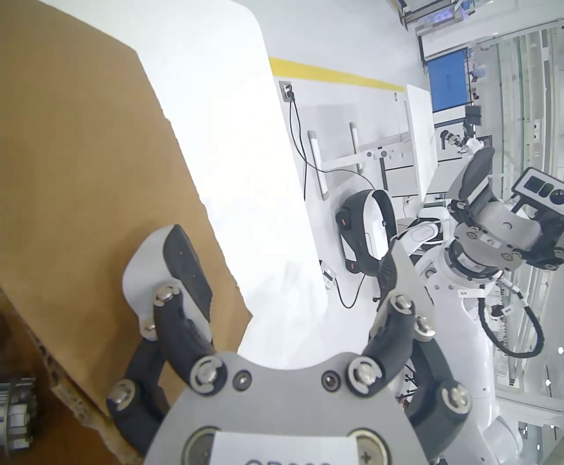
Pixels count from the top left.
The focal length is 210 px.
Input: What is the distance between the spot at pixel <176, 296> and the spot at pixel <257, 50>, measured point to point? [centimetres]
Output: 40.3
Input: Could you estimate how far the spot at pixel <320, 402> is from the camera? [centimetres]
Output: 5.3
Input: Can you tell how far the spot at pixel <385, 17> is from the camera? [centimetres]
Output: 284.3
